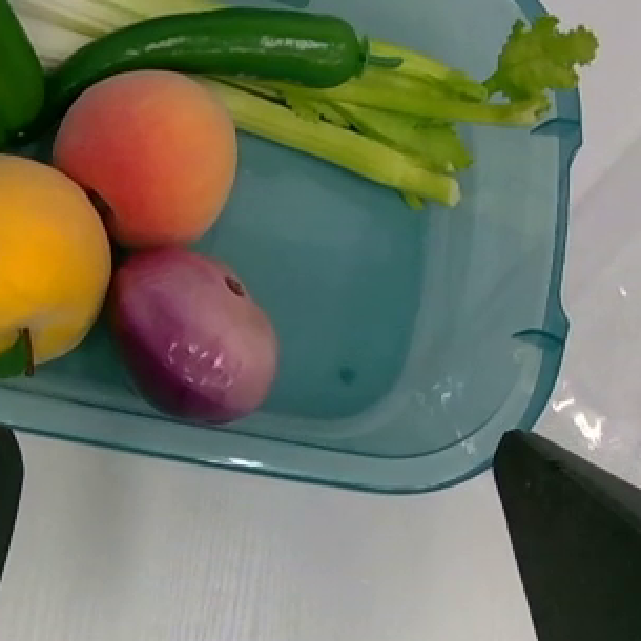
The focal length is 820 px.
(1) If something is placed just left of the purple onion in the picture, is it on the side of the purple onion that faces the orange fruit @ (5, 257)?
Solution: yes
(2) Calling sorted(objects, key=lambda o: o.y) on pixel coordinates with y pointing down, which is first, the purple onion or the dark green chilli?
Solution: the dark green chilli
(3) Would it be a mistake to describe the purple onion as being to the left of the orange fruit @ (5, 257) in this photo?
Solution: yes
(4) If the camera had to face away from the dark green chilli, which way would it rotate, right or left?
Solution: right
